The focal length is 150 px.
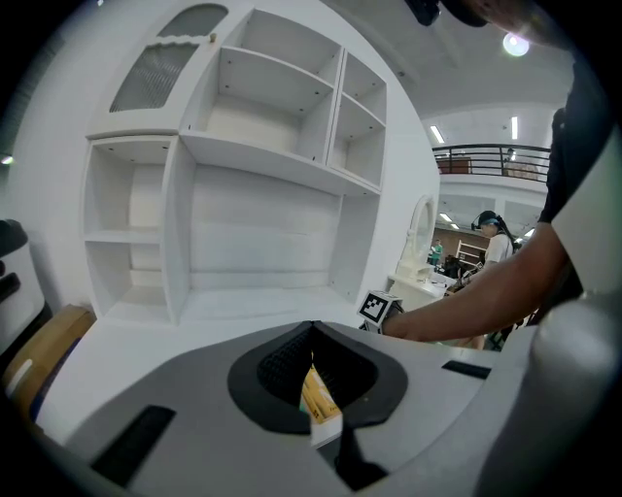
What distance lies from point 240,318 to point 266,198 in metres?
0.476

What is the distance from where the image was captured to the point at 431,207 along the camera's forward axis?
1.397m

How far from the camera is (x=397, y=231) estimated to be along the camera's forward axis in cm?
113.7

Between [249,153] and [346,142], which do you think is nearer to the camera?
[249,153]

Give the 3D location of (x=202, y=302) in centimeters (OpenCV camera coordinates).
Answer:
(-38.5, 19.1, 44.7)

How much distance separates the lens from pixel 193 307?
0.409 metres

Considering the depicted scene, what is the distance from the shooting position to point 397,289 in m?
1.172

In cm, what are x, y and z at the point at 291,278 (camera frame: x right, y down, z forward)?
(-9.2, 14.3, 72.3)

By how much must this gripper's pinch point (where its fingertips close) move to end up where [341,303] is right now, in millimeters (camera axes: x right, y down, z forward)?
(142, 199, 547)

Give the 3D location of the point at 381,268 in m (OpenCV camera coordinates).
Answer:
(0.591, 0.155, 1.134)

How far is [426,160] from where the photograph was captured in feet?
3.972

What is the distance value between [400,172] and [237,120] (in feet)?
3.804

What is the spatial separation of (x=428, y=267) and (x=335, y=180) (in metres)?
1.556

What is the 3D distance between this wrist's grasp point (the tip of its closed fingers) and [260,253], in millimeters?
573

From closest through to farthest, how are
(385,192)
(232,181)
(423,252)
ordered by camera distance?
(232,181), (385,192), (423,252)

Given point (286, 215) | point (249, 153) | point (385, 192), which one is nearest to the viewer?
point (249, 153)

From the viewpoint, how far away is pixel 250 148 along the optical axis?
1.047ft

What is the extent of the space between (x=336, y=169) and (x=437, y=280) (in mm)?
1511

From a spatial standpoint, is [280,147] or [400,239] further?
[400,239]

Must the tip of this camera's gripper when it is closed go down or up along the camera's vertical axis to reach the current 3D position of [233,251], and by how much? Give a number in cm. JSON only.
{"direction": "up", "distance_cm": 4.4}

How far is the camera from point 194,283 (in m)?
0.506

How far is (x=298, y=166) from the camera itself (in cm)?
42.5

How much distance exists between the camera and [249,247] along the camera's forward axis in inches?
23.82

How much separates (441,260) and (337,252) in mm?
6042

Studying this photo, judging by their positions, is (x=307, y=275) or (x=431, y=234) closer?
(x=307, y=275)

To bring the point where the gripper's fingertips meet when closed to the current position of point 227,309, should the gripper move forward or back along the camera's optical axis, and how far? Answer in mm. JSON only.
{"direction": "forward", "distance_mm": 346}

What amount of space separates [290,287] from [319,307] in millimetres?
197
